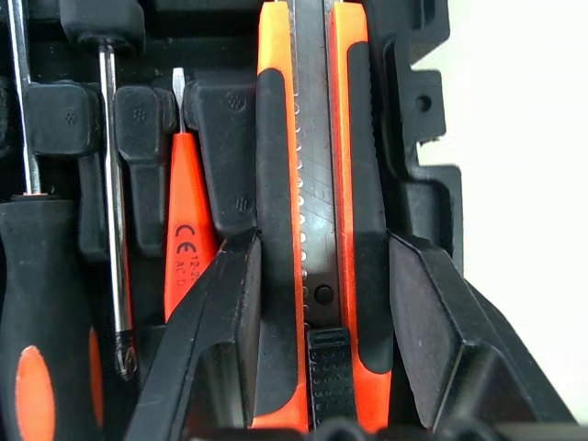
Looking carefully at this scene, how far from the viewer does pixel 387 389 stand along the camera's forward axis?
0.101 metres

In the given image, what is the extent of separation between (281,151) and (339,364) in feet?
0.201

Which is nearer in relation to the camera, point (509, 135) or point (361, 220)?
point (361, 220)

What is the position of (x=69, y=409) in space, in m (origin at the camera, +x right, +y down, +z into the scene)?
(-0.059, 0.049, 0.095)

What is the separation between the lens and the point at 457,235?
99 millimetres

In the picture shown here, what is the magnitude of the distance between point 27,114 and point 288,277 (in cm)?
8.1

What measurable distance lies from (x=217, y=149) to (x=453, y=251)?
69 millimetres

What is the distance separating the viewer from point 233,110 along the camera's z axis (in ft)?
0.325

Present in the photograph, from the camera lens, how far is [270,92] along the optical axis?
105 mm

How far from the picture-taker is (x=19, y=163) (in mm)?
100

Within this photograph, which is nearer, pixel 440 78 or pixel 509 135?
pixel 440 78

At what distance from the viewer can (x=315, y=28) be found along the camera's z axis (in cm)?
10.9

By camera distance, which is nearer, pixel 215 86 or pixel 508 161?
pixel 215 86

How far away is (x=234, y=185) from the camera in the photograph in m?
0.099

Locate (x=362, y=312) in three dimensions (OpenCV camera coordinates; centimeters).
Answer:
(1.9, 2.6, 10.3)

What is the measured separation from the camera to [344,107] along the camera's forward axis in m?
0.108

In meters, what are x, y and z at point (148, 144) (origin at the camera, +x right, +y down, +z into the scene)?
(-0.039, -0.020, 0.098)

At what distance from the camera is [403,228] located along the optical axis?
0.101 m

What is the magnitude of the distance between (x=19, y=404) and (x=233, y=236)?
0.224 feet

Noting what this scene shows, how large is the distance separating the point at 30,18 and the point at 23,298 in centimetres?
7.7

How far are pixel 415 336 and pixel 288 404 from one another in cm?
4.1
